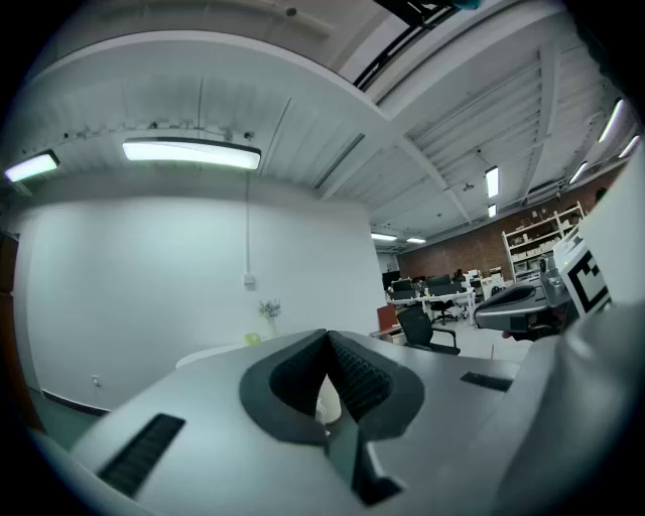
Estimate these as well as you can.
Input: In three-dimensional space, how far apart are the point at <205, 256> and the point at <323, 311>?
Output: Between the point at <205, 256> and the point at <323, 311>, the distance is 1.36m.
Input: From the camera's point of view, which is nearer: the point at <364, 191> or the point at <311, 189>?
Output: Comparing the point at <364, 191> with the point at <311, 189>, the nearer to the camera is the point at <311, 189>.
Input: The point at <220, 280> and the point at <258, 238>: distance?
Output: The 3D distance between the point at <220, 280> and the point at <258, 238> comes to 0.57m.
